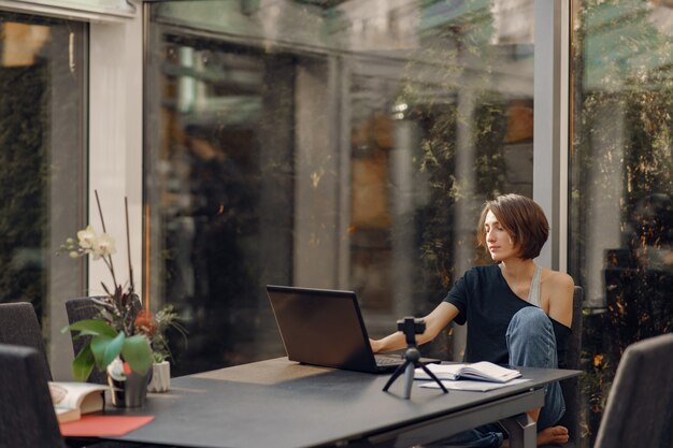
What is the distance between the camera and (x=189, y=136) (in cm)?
571

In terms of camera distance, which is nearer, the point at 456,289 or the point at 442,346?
the point at 456,289

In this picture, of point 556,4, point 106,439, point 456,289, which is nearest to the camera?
point 106,439

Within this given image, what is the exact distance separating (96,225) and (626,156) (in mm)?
2757

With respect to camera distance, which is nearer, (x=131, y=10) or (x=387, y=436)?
(x=387, y=436)

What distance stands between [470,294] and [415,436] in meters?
1.38

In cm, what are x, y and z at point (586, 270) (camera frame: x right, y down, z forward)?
(106, 20, 466)

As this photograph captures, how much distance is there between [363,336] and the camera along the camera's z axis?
3051 millimetres

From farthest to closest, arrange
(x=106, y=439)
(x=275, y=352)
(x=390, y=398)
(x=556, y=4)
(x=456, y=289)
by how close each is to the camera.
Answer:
(x=275, y=352), (x=556, y=4), (x=456, y=289), (x=390, y=398), (x=106, y=439)

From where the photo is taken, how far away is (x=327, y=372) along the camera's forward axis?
3.20m

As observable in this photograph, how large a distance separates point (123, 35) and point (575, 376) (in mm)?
3289

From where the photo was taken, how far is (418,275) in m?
5.04

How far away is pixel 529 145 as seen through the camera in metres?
4.74

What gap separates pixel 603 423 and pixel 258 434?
688 mm

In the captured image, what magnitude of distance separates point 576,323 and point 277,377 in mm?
1186

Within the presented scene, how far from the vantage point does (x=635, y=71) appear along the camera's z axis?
4520mm

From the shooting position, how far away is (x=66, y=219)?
5742 millimetres

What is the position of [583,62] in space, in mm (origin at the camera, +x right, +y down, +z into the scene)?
(1043, -681, 4656)

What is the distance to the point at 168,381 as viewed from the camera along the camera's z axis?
2883 mm

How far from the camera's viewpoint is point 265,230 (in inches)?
217

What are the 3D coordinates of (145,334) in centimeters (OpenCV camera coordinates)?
(-47, 27, 269)

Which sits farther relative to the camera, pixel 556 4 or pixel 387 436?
pixel 556 4

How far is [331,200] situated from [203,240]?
2.54 feet
